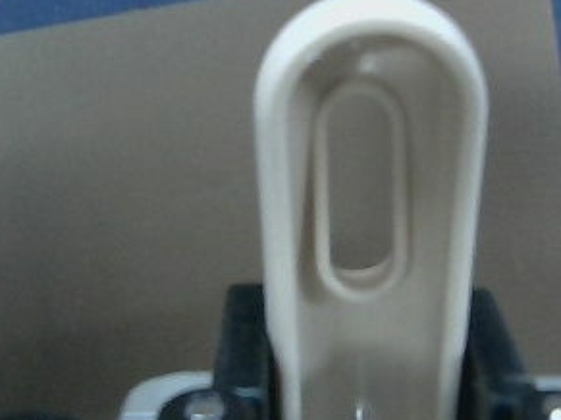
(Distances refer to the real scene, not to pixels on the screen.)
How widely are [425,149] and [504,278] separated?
0.292 feet

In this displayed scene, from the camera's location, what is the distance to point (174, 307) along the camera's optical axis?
23.3 cm

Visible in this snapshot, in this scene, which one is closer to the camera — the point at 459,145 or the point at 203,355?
the point at 459,145

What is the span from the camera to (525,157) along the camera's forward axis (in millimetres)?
228

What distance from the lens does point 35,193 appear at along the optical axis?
22.5 centimetres

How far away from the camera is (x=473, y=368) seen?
13.6 cm

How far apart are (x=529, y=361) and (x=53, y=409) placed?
0.124m

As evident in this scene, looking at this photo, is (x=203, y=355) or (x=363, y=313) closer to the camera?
(x=363, y=313)

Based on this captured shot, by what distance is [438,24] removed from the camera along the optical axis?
14.2 cm

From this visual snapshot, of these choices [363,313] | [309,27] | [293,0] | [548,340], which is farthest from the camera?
[548,340]

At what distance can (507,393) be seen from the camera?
12.1 centimetres

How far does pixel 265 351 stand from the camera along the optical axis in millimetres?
134

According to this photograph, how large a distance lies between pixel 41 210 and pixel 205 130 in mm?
45

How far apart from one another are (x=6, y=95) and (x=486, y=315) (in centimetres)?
13.2

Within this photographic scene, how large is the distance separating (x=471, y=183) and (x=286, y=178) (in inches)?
1.31

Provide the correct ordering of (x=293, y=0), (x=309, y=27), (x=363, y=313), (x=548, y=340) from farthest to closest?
(x=548, y=340) → (x=293, y=0) → (x=363, y=313) → (x=309, y=27)

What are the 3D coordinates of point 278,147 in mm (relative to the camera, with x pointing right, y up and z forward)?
(0, 9, 135)

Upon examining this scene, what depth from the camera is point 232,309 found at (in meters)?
0.147

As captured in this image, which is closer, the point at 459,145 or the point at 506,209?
the point at 459,145

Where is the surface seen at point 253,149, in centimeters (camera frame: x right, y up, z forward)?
(-0.7, 1.5, 22.5)

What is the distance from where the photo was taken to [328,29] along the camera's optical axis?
0.436 ft

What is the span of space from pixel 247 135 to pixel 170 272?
0.040 m

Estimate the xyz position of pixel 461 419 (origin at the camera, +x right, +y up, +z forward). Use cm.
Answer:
(2.9, -3.4, 14.9)
